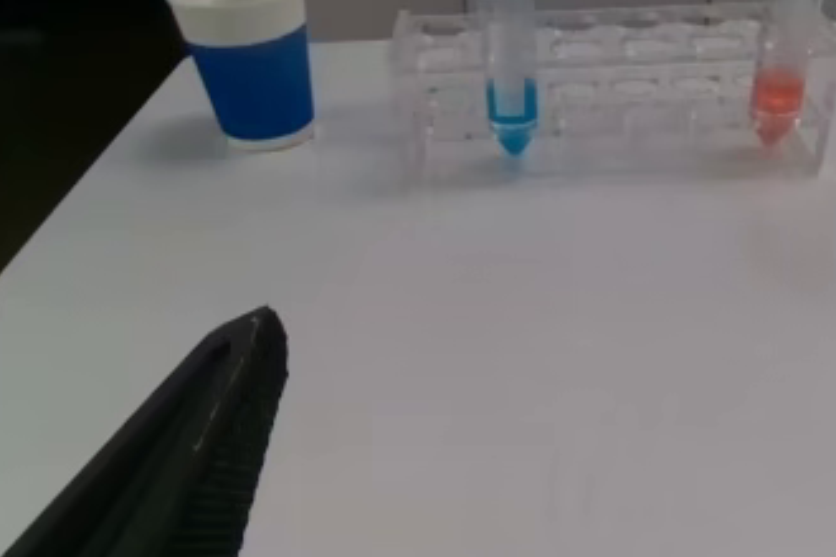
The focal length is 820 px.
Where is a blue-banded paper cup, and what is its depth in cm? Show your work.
Location: (239, 69)
Opposite edges: (195, 61), (308, 54)
Span in pixels = √((308 - 195)² + (61 - 54)²) = 113 px
Real span ≈ 6.4 cm
Depth = focal length · real span / span in pixels = 820 · 6.4 / 113 = 46.4 cm
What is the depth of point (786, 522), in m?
0.28
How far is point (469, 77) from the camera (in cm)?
43.2
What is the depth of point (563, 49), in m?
0.44
